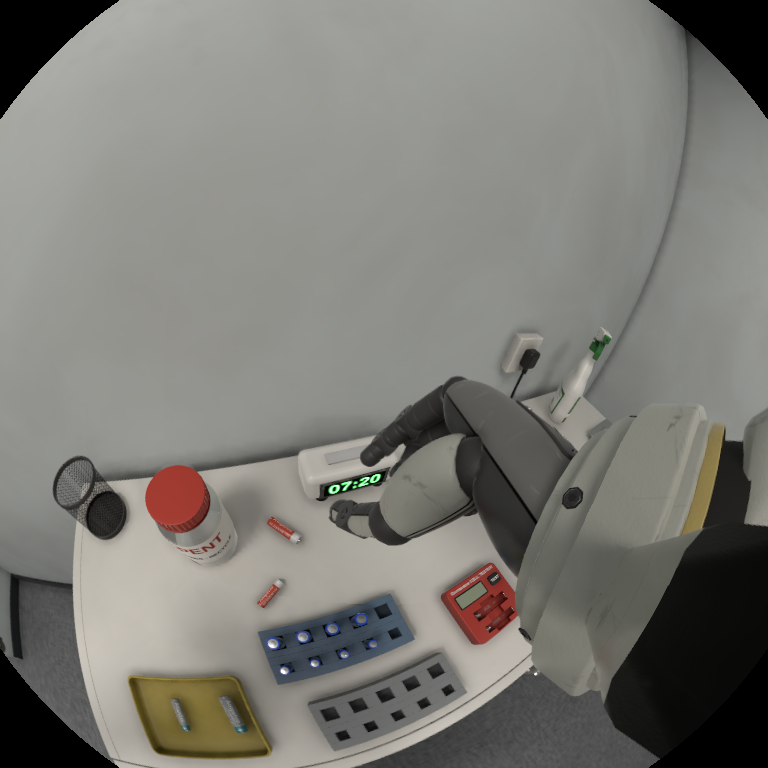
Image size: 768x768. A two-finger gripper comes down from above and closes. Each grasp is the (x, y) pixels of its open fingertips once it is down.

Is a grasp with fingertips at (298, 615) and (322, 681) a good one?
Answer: Yes

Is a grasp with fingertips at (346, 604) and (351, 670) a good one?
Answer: Yes

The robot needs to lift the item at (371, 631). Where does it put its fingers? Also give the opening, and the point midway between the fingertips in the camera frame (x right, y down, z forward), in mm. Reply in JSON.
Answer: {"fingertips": [[322, 608], [352, 672]], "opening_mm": 90, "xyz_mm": [-54, 293, 222]}

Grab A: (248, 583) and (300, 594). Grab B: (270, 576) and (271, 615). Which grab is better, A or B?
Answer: A

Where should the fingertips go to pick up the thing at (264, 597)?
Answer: [[255, 581], [286, 609]]

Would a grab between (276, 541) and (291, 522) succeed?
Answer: Yes

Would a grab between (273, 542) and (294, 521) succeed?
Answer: Yes

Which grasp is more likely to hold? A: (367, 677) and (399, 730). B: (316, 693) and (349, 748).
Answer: A

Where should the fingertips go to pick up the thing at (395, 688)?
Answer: [[371, 673], [405, 729]]

